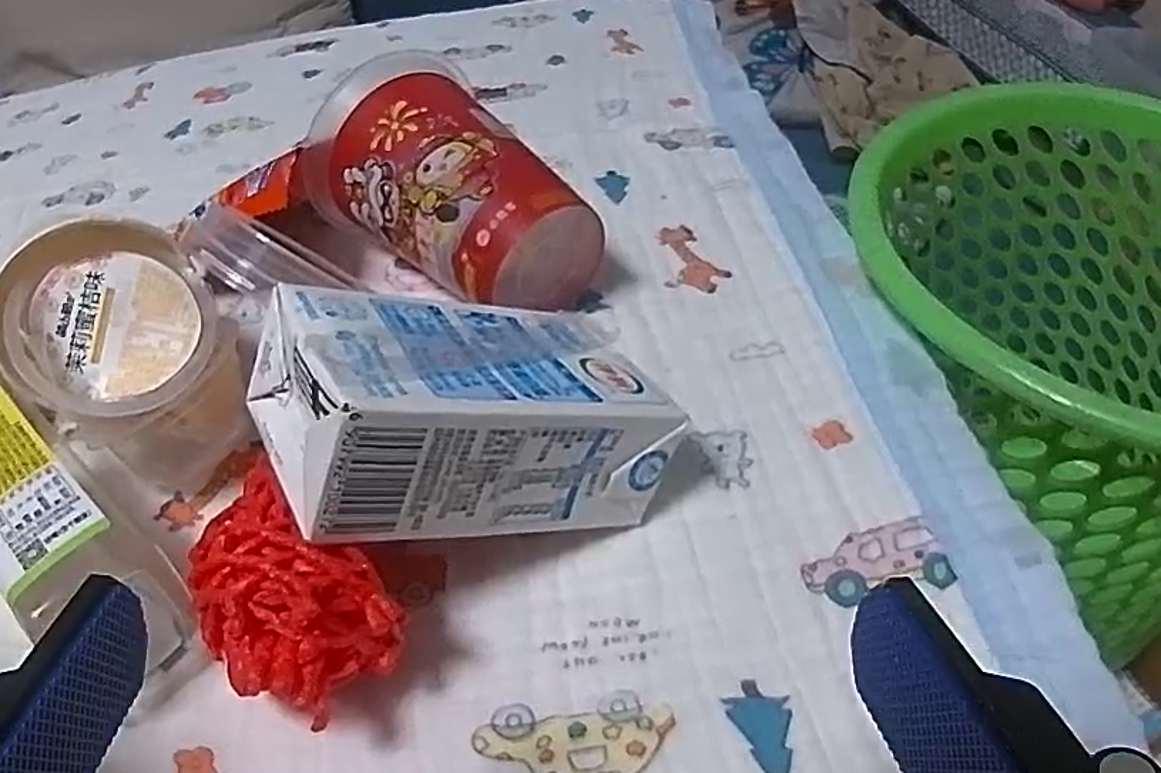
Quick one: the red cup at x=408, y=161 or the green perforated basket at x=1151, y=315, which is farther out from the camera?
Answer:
green perforated basket
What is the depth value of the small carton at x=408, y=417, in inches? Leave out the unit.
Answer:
7.8
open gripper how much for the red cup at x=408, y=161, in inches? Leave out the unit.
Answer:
2.6
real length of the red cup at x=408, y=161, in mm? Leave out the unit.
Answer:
135
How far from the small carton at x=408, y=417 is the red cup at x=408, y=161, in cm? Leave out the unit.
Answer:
16.4
